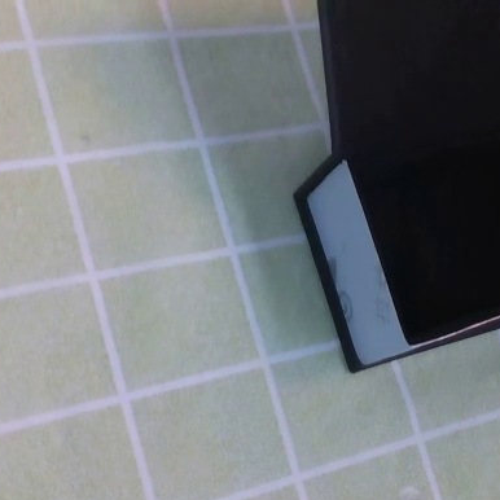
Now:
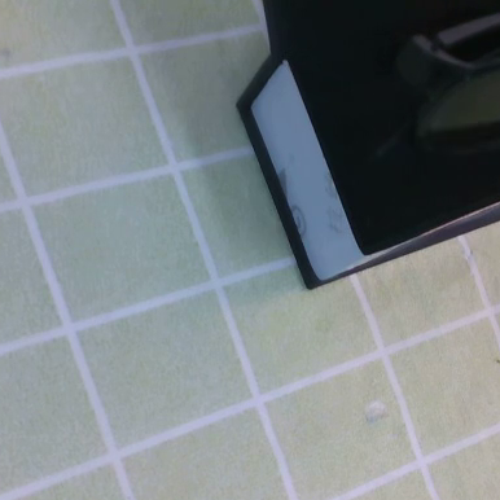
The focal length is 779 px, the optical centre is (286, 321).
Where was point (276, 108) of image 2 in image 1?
[331, 200]
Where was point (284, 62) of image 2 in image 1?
[343, 161]
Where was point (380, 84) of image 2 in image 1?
[431, 186]
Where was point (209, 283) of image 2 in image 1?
[257, 360]
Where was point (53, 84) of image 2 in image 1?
[127, 169]
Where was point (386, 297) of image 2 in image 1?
[425, 384]
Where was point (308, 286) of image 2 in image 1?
[351, 370]
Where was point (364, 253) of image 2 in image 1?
[409, 341]
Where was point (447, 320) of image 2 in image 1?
[483, 411]
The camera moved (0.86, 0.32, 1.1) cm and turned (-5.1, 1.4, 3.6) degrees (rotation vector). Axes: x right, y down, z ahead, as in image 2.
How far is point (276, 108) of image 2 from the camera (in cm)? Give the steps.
Same point in image 1: (331, 200)
Lens distortion: small
Corrected for the turn = (331, 200) rotated by (5.1, -1.4, -3.6) degrees = (303, 126)
Shift in x = 303 - 276 = 27 px
Pixels from centre = 303 - 286 = 17 px
Depth = (focal length × move right - pixels from centre × move ahead) / shift = (779 × 0.86 - 17 × 1.1) / 27 = (669.94 - 18.7) / 27 = 651.24 / 27 = 24.1 cm
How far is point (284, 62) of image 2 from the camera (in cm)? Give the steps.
Same point in image 1: (343, 161)
Lens distortion: small
Corrected for the turn = (343, 161) rotated by (5.1, -1.4, -3.6) degrees = (312, 85)
Shift in x = 312 - 284 = 28 px
Pixels from centre = 312 - 286 = 26 px
Depth = (focal length × move right - pixels from centre × move ahead) / shift = (779 × 0.86 - 26 × 1.1) / 28 = (669.94 - 28.6) / 28 = 641.34 / 28 = 22.9 cm
